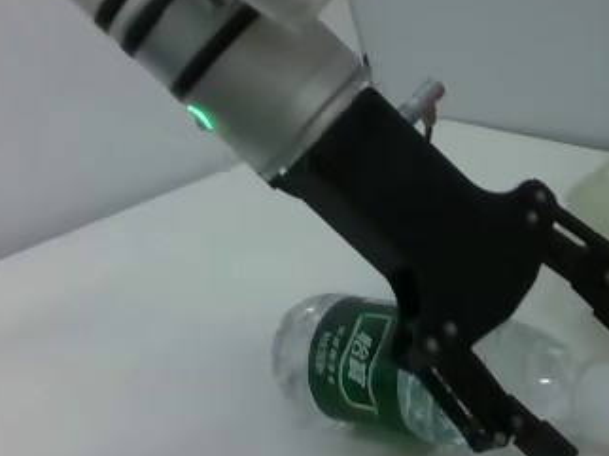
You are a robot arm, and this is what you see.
From where the picture was taken, pixel <224, 373> is about 64.8 cm away.
The camera sees pixel <524, 318> at a depth of 60.8 cm.
From the lens, pixel <604, 40> is about 77.7 cm away.
Relative to the camera, pixel <8, 67> sits at a depth of 94.1 cm.
The Euclidean distance from pixel <396, 52> to pixel <99, 231> measures 30.6 cm.
From where the picture was taken, pixel <511, 368> is about 47.0 cm away.
Measured in 3D, the distance from pixel <8, 67> to pixel <224, 373> is 40.6 cm.
In camera coordinates, pixel <396, 52> has a depth of 103.2 cm.
